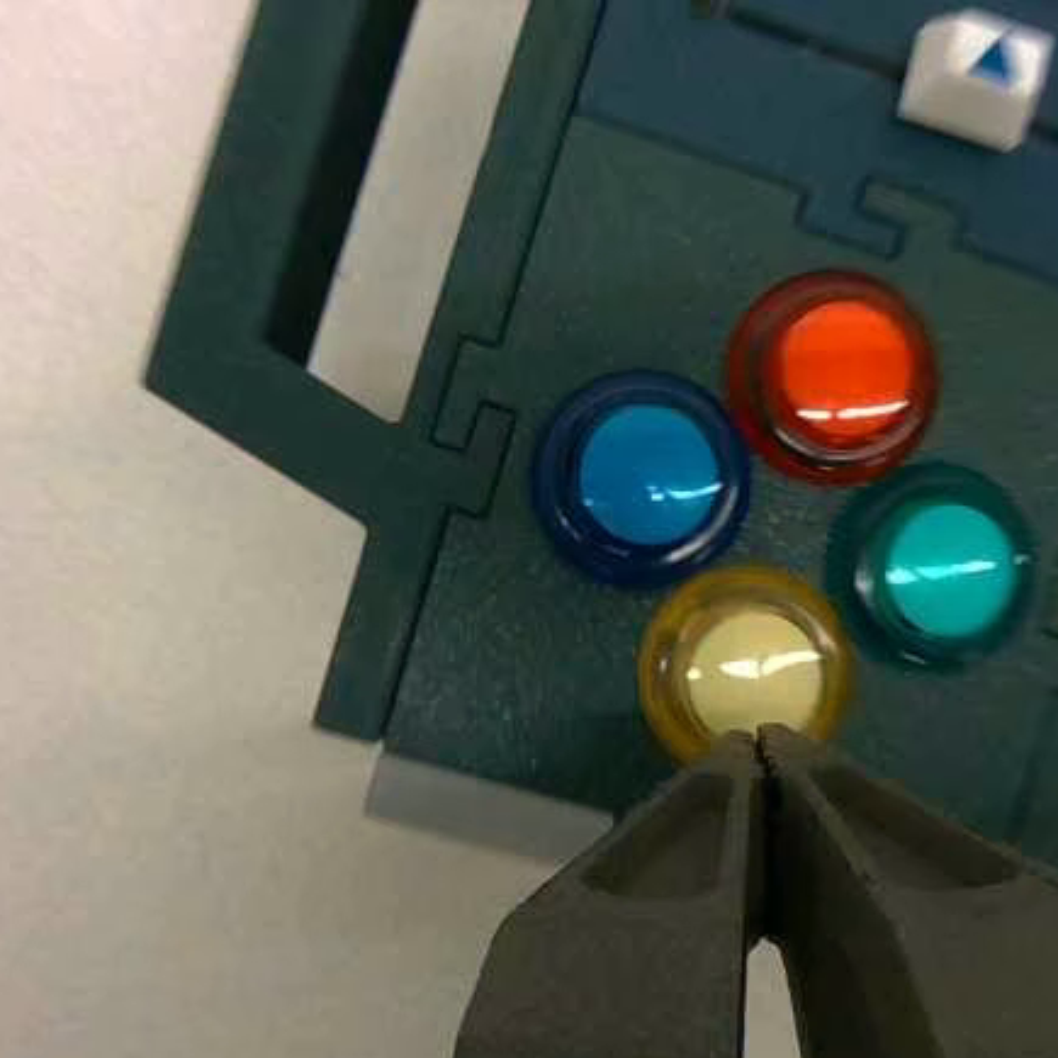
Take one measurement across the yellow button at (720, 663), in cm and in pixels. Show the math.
True size ≈ 3.2 cm
Edges: (639, 677), (850, 642)
Apparent size = √((850 - 639)² + (677 - 642)²) = 214 px
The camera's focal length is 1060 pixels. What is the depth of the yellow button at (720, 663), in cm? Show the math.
Distance = focal length × true size / apparent size = 1060 × 3.2 / 214 = 15.9 cm
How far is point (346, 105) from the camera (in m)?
0.15
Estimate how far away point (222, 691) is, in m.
0.16
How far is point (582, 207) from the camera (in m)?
0.16
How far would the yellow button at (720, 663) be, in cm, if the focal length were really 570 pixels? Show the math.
Distance = focal length × true size / apparent size = 570 × 3.2 / 214 = 8.5 cm
